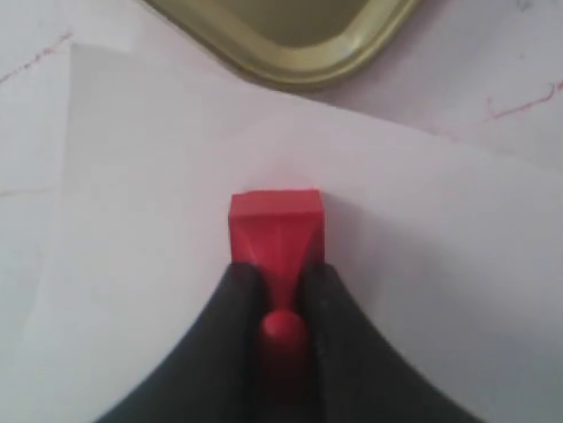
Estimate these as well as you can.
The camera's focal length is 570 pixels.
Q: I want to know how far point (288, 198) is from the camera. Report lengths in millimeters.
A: about 124 millimeters
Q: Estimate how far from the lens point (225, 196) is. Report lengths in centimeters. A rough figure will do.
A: about 15 centimeters
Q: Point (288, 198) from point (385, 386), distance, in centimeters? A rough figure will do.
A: about 6 centimeters
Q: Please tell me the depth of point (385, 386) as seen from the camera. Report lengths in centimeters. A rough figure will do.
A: about 8 centimeters
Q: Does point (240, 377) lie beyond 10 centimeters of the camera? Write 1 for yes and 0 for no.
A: 0
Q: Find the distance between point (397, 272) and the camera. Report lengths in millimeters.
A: about 148 millimeters
